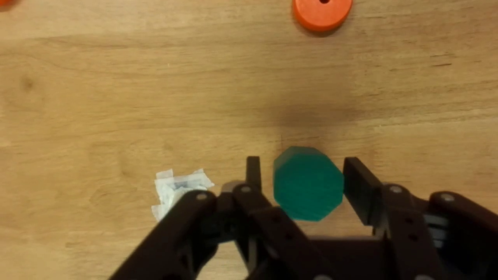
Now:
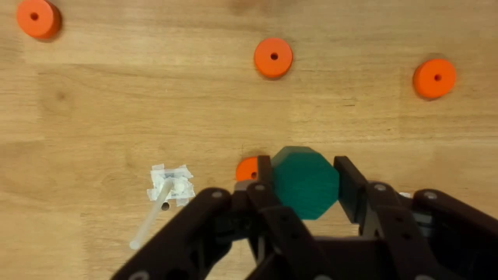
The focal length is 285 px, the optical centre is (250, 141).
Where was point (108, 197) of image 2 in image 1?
[100, 219]
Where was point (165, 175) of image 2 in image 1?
[176, 186]
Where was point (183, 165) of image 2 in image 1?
[200, 170]
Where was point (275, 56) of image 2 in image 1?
[325, 0]
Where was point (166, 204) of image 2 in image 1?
hidden
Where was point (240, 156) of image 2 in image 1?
[279, 152]
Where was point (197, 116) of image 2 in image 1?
[214, 98]
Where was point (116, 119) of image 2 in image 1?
[102, 111]
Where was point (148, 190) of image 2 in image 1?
[154, 207]
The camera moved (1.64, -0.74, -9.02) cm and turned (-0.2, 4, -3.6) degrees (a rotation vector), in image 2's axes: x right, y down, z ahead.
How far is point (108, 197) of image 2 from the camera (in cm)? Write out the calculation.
Match in image 1: (100, 219)
Lens distortion: small
With the camera's turn undone = (100, 219) rotated by (0.2, -4, 3.6) degrees = (69, 211)
Parallax in x = 69 - 108 = -39 px
Pixels from centre = 69 - 250 = -181 px
Depth = (focal length · move right - pixels from centre · move ahead) / parallax = (285 · 1.64 - (-181) · (-9.02)) / (-39) = (467.4 - 1632.62) / (-39) = -1165.22 / (-39) = 29.9 cm
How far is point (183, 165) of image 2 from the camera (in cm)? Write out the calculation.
Match in image 1: (200, 170)
Lens distortion: small
With the camera's turn undone = (200, 170) rotated by (0.2, -4, 3.6) degrees = (178, 166)
Parallax in x = 178 - 183 = -5 px, too small to triangulate
Depth by eye ≈ 29.4 cm
